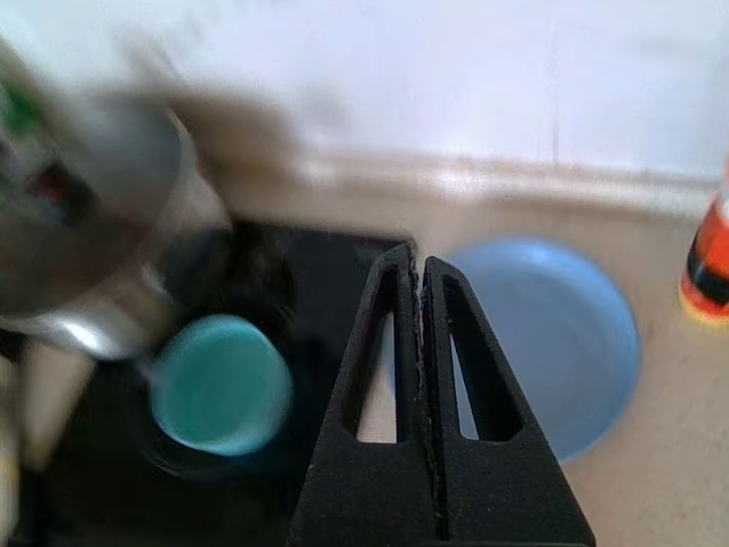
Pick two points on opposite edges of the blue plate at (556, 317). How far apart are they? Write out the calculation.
Real span ≈ 17.8 cm
Opposite edges: (512, 239), (615, 421)
Span in the image = √((615 - 512)² + (421 - 239)²) = 209 px
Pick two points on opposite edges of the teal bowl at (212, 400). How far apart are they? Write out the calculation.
Real span ≈ 11.4 cm
Opposite edges: (180, 442), (264, 334)
Span in the image = √((264 - 180)² + (442 - 334)²) = 137 px
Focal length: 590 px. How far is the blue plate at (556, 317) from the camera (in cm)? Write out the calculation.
Depth = focal length × real span / span in the image = 590 × 17.8 / 209 = 50.2 cm
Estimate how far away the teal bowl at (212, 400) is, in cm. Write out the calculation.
Depth = focal length × real span / span in the image = 590 × 11.4 / 137 = 49.1 cm
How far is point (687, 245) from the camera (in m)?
0.481
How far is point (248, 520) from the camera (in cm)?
48.4
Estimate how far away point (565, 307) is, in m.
0.488
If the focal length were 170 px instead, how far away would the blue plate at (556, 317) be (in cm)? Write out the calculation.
Depth = focal length × real span / span in the image = 170 × 17.8 / 209 = 14.5 cm
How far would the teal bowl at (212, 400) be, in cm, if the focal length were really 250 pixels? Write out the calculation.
Depth = focal length × real span / span in the image = 250 × 11.4 / 137 = 20.8 cm
